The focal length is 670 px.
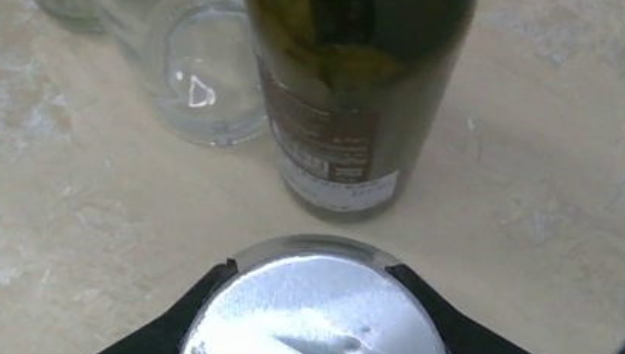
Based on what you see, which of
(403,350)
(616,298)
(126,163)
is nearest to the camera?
(403,350)

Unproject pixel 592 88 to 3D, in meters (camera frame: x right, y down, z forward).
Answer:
(0.166, -0.053, 0.387)

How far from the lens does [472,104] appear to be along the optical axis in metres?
0.39

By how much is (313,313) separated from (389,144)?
16.9 centimetres

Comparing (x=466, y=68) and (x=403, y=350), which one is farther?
(x=466, y=68)

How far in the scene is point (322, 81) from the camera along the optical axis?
20.2 centimetres

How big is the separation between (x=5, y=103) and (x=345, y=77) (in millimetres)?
271

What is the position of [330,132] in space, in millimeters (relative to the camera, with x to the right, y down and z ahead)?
(6, -16, 232)

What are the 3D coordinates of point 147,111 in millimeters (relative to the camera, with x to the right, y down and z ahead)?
(-96, -39, 388)

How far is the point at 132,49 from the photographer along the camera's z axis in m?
0.31

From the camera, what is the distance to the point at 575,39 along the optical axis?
398 mm

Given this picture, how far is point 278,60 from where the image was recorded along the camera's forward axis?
0.20 meters

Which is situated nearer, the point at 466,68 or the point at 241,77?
the point at 241,77

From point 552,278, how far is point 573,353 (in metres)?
0.04

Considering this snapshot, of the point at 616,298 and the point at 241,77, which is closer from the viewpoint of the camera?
the point at 241,77

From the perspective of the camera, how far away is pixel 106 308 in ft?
1.16

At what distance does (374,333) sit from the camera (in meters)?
0.08

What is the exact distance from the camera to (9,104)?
389 millimetres

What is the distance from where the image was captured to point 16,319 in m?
0.35

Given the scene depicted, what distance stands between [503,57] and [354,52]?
0.23 m

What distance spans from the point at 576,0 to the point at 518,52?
5.6 cm

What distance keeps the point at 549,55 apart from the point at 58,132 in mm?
293

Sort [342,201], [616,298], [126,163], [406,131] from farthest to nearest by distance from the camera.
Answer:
[126,163] → [616,298] → [342,201] → [406,131]
